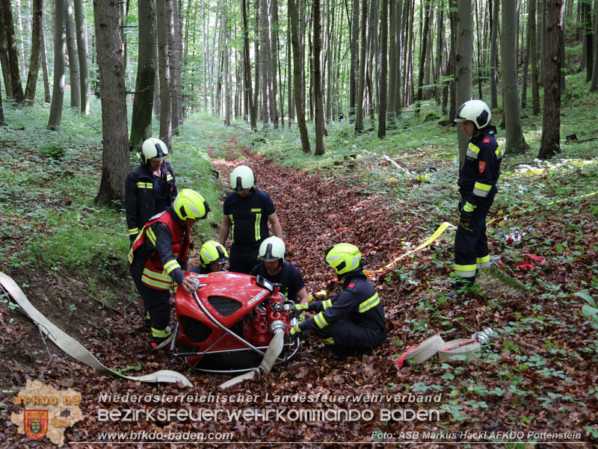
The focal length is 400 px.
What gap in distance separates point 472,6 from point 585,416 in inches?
347

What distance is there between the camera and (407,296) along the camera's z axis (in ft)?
20.4

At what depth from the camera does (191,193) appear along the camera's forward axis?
495 cm

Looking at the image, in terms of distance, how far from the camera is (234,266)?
252 inches

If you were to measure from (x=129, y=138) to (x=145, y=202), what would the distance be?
7140 mm

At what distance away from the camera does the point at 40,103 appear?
20562 millimetres

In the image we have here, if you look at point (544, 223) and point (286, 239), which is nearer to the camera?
point (544, 223)

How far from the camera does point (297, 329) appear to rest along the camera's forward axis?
493 centimetres

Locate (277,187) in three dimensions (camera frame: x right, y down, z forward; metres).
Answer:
(-0.82, -1.42, 15.63)

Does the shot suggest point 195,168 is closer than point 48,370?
No

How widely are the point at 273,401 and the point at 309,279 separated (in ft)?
11.9

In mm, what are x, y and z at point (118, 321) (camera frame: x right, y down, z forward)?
(-2595, 1397, 5812)

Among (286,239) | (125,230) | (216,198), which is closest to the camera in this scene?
(125,230)

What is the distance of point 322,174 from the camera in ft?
50.8

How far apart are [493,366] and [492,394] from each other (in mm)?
439

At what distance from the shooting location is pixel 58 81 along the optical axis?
1466cm

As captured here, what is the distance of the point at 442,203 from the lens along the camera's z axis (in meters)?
9.28

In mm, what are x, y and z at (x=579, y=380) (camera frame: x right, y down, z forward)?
(2445, 1361, 3521)

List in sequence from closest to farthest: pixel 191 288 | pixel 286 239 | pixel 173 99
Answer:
pixel 191 288
pixel 286 239
pixel 173 99

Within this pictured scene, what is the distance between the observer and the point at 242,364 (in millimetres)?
4926

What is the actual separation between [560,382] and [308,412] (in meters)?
2.31

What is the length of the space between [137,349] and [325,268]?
392 cm

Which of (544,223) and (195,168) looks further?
(195,168)
